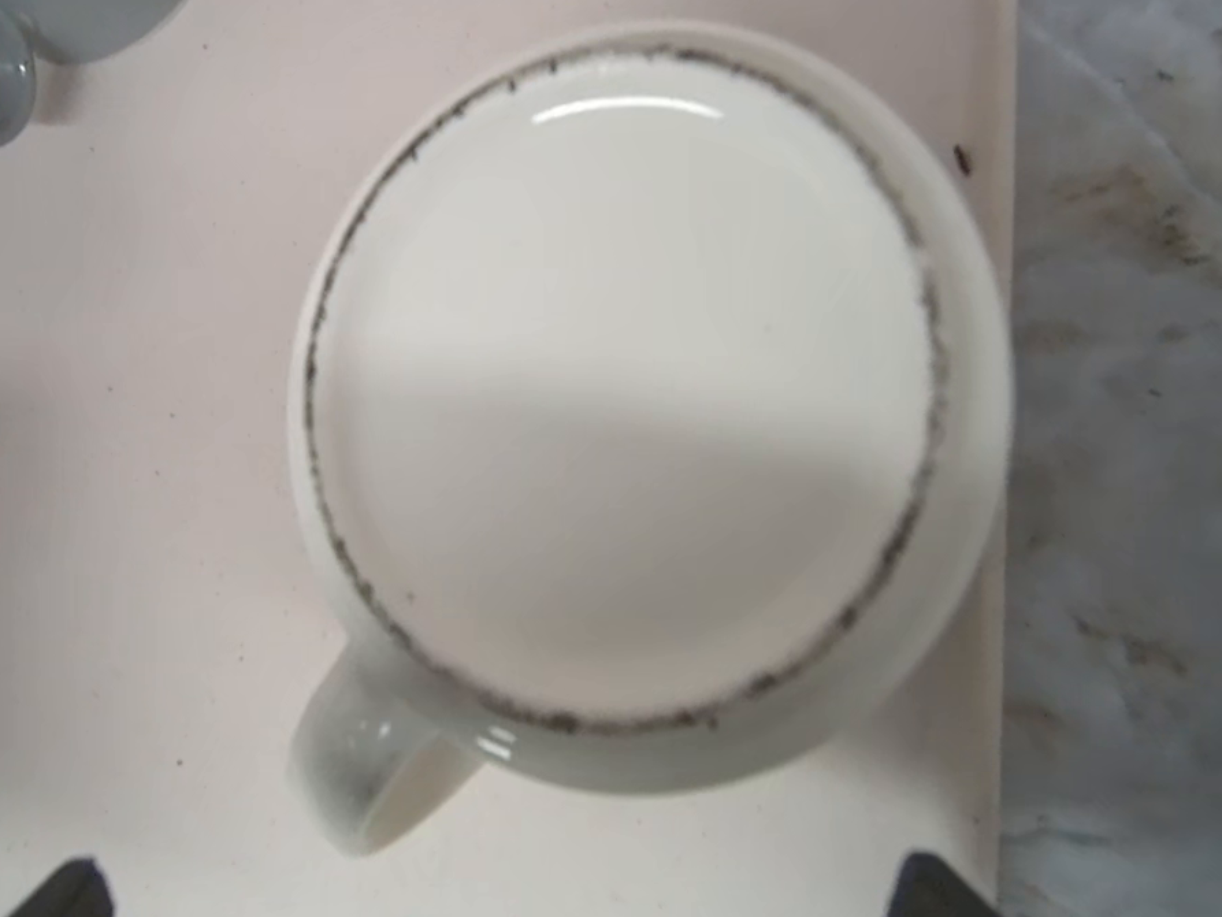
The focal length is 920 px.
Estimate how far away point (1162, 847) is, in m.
0.142
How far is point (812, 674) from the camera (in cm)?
8.8
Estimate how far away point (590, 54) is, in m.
0.106
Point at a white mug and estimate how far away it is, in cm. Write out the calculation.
Location: (642, 408)
Edges: (559, 45), (695, 791)
Apparent span = √((695 − 559)² + (791 − 45)²) = 758 px
Real span ≈ 7.7 cm
Distance = focal length × real span ÷ apparent span = 920 × 7.7 ÷ 758 = 9.3 cm
